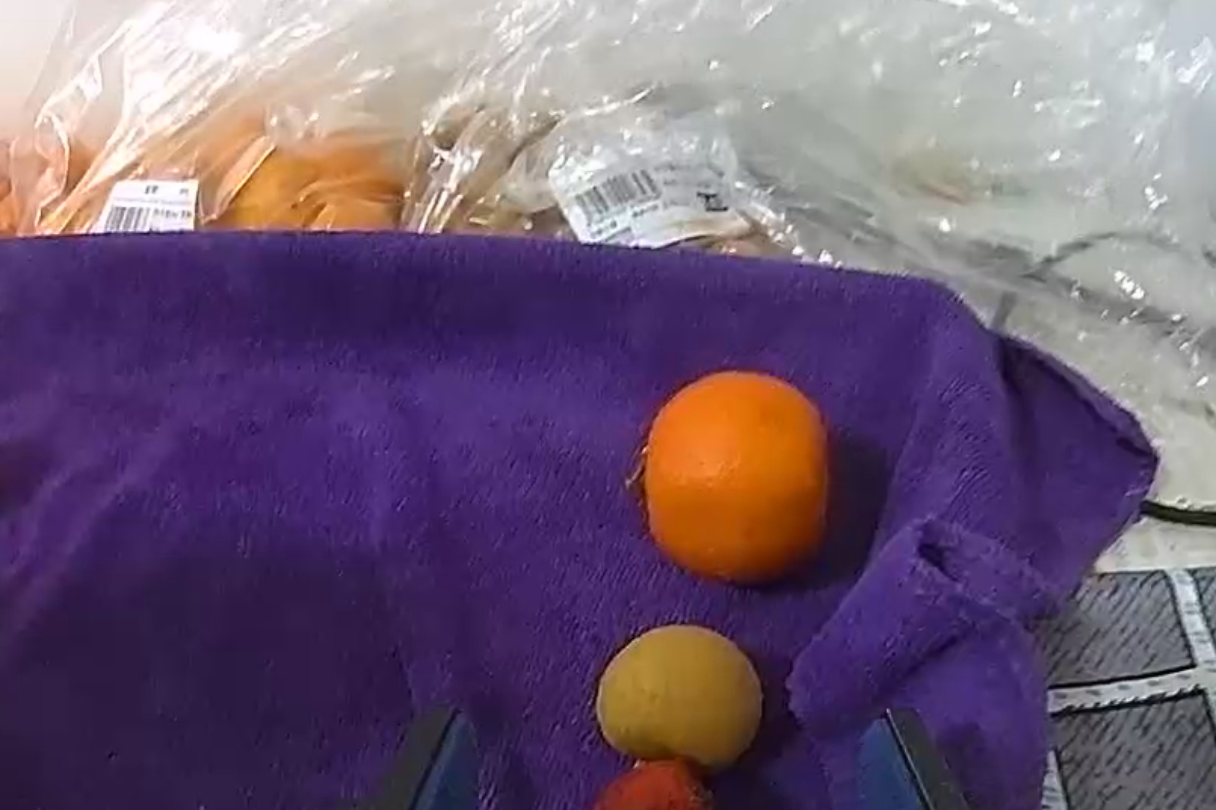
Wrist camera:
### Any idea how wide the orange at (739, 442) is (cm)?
~3.6 centimetres

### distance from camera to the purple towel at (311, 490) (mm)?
~214 millimetres

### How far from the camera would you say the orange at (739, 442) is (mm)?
~172 millimetres

